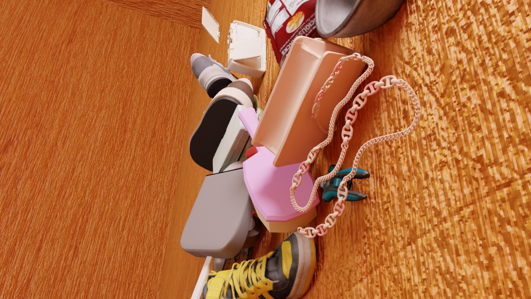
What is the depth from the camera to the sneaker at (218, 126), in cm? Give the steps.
Opposite edges: (247, 79), (195, 162)
Real size across the line of sight ≈ 23.7 cm
Size in pixels = sqrt((247 - 195)^2 + (162 - 79)^2) = 98 px
Focal length ≈ 380 px
Depth = focal length * real size / size in pixels = 380 * 23.7 / 98 = 91.9 cm
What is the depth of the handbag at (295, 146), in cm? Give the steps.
Opposite edges: (414, 93), (298, 231)
Real size across the line of sight ≈ 21.4 cm
Size in pixels = sqrt((414 - 298)^2 + (231 - 93)^2) = 180 px
Depth = focal length * real size / size in pixels = 380 * 21.4 / 180 = 45.2 cm
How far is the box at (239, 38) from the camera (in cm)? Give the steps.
Opposite edges: (202, 7), (260, 77)
Real size across the line of sight ≈ 22.3 cm
Size in pixels = sqrt((260 - 202)^2 + (77 - 7)^2) = 91 px
Depth = focal length * real size / size in pixels = 380 * 22.3 / 91 = 93.1 cm
